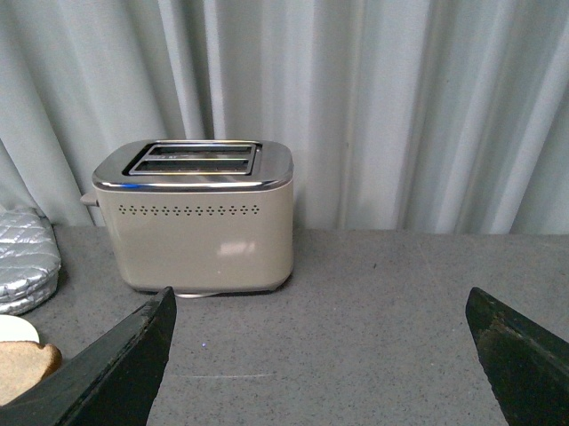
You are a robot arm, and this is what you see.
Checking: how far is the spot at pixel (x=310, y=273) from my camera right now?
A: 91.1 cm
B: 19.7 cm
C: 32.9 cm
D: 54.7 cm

D

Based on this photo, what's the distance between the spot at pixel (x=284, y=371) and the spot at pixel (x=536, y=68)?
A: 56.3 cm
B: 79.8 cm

A

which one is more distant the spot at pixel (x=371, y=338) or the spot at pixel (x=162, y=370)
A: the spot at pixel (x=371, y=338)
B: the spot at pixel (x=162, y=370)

A

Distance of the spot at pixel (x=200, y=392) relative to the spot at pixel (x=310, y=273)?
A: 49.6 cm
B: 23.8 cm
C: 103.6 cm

B

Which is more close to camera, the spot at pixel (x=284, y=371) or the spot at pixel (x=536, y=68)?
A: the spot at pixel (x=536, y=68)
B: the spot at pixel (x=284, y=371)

B

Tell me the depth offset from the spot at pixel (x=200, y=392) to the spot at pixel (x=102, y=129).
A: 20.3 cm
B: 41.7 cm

A

